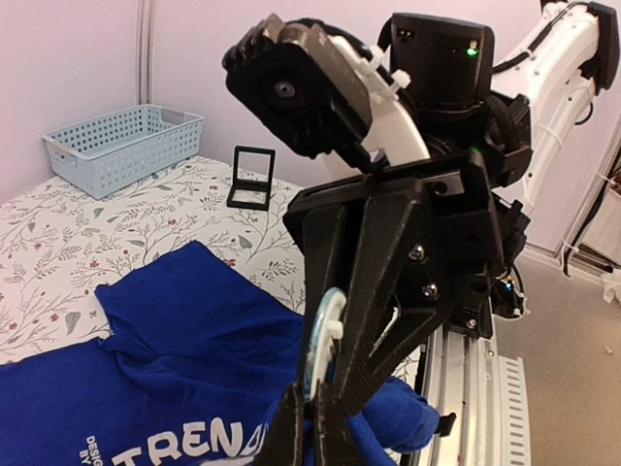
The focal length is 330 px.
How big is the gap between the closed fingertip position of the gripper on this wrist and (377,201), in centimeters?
7.4

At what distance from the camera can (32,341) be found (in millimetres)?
251

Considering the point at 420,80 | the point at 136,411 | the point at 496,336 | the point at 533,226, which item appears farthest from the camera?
the point at 533,226

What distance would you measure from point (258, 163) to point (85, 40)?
1.531ft

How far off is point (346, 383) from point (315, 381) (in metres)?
0.011

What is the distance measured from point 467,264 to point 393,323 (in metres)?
0.043

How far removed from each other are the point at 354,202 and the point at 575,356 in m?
0.460

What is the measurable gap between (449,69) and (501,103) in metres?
0.068

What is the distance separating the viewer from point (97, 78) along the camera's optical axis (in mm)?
573

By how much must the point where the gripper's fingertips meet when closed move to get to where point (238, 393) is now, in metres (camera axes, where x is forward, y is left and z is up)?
(0.171, 0.062, -0.095)

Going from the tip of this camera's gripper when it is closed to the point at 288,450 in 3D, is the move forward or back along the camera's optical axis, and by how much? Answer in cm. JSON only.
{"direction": "back", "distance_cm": 3.4}

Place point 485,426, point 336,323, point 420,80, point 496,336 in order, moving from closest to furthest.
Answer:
point 336,323
point 420,80
point 485,426
point 496,336

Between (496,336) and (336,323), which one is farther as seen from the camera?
(496,336)

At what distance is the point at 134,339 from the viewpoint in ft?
0.905

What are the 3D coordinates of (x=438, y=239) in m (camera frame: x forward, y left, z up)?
(0.130, -0.054, -0.005)

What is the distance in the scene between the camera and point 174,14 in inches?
23.81

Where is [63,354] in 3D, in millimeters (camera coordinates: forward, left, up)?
(250, 242, -125)

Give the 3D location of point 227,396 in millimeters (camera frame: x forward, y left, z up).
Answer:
(261, 70, -148)

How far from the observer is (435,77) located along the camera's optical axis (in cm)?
16.0

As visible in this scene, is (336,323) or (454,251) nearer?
(336,323)

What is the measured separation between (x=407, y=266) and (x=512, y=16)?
54.5 cm

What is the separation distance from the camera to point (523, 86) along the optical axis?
21.9 centimetres

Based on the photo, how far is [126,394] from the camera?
0.239m

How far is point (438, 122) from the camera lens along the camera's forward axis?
179mm

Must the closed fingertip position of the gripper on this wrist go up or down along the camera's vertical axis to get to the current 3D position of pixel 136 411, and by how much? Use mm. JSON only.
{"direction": "down", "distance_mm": 106}

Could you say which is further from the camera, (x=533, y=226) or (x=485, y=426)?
(x=533, y=226)

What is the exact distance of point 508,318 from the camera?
395 millimetres
